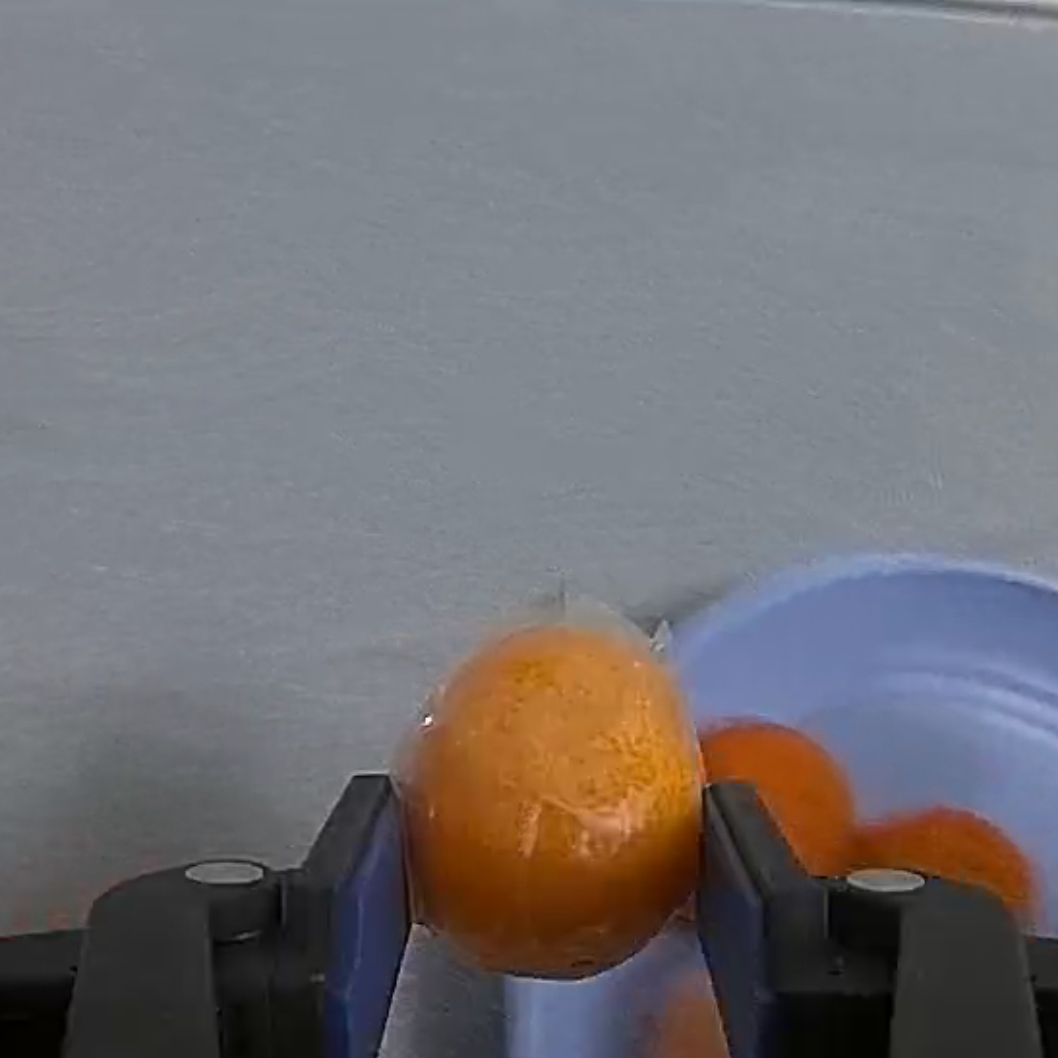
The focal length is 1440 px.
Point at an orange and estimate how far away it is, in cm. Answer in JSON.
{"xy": [556, 759], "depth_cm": 13.9}
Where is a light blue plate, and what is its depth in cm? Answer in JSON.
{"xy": [985, 689], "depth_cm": 29.4}
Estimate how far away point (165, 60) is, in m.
0.347
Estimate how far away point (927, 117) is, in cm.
42.7
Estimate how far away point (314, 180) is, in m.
0.338
